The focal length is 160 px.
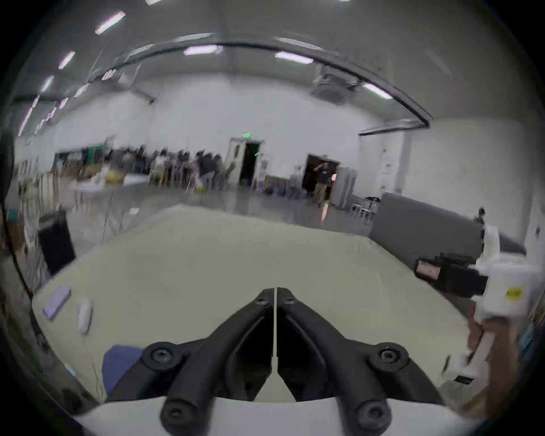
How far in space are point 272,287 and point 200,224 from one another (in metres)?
0.707

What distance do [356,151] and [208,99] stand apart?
738.9 cm

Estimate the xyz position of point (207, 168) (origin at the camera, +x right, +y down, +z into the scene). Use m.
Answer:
(-1.901, -1.470, 4.339)

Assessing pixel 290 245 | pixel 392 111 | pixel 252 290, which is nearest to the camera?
pixel 252 290

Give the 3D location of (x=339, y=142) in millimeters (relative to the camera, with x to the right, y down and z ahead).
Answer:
(3140, -3538, 6632)

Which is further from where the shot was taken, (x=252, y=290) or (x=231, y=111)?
(x=231, y=111)

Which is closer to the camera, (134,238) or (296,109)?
(134,238)

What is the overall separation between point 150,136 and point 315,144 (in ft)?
26.133

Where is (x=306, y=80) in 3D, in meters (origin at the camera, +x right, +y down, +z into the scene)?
(1.440, -5.950, 5.228)

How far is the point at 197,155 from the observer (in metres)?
4.280

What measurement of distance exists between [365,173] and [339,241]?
7.583 meters

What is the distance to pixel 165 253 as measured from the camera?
2.137ft

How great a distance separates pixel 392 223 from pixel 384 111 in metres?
8.019

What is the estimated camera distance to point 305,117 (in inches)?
244.12

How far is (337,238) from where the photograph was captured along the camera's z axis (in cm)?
133.9

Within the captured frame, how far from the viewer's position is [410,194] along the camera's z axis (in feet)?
18.505

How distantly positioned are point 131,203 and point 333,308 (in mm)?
3583

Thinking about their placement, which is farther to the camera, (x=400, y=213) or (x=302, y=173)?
(x=302, y=173)

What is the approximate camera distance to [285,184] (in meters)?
6.596

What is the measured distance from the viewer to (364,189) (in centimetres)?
737.3

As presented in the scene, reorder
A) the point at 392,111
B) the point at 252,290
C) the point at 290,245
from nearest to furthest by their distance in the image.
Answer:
the point at 252,290
the point at 290,245
the point at 392,111

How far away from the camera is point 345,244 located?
47.76 inches

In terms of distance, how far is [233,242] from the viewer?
3.020 feet
